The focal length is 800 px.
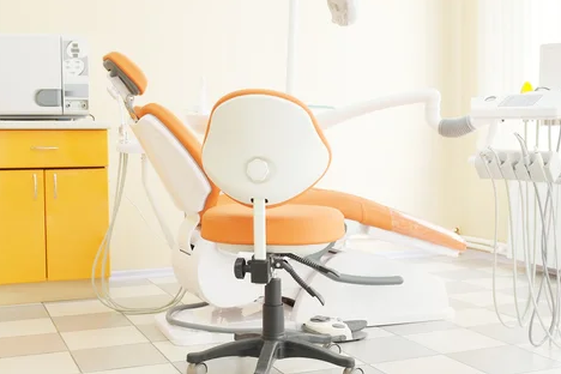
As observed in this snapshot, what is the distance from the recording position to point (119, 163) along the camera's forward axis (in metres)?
4.51

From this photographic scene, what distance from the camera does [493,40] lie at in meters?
5.08

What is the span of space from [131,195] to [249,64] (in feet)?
3.53

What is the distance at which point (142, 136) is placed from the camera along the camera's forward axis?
3.02m

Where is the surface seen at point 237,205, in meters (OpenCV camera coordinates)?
(-0.16, 0.07, 2.98)

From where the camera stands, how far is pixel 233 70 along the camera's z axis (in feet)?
15.9

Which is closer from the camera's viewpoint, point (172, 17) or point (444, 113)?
point (172, 17)

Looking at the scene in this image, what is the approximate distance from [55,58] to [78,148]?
0.46 meters

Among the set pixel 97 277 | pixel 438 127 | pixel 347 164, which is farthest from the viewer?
pixel 347 164

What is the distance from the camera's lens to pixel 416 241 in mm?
3463

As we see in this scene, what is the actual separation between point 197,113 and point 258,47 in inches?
51.5

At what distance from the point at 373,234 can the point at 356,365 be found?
2.31 ft

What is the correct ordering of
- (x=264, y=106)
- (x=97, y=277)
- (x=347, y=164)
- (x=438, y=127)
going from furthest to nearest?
(x=347, y=164)
(x=97, y=277)
(x=438, y=127)
(x=264, y=106)

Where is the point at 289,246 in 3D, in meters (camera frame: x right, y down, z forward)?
(0.03, 0.19, 2.60)

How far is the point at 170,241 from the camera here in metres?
3.81

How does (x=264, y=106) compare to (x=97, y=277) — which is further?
(x=97, y=277)

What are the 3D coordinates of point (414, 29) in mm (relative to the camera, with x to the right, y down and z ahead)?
(898, -1059, 5364)

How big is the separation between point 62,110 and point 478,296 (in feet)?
7.54

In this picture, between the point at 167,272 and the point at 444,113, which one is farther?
the point at 444,113

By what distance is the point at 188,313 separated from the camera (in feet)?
11.2

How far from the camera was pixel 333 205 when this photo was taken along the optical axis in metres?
3.31

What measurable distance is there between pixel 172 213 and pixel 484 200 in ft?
6.78

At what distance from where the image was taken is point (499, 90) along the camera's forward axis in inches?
198
